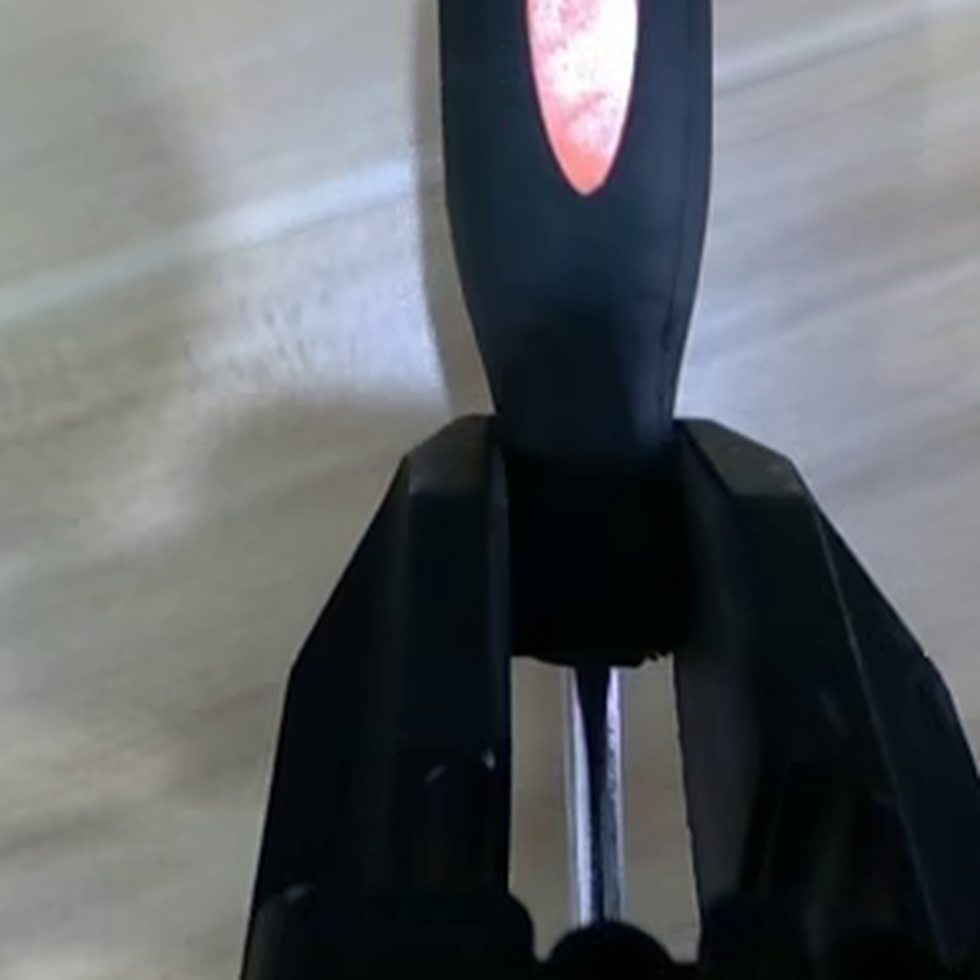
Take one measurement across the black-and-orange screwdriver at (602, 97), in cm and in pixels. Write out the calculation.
True span: about 2.3 cm
Edges: (444, 103), (711, 94)
Apparent span = sqrt((711 - 444)^2 + (103 - 94)^2) = 267 px
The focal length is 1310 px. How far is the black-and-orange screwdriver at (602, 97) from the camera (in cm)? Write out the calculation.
Depth = focal length * true span / apparent span = 1310 * 2.3 / 267 = 11.3 cm
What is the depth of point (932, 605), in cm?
14.6
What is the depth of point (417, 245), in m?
0.15
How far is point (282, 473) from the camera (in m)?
0.15
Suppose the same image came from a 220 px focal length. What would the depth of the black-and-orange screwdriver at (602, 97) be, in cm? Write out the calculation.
Depth = focal length * true span / apparent span = 220 * 2.3 / 267 = 1.9 cm
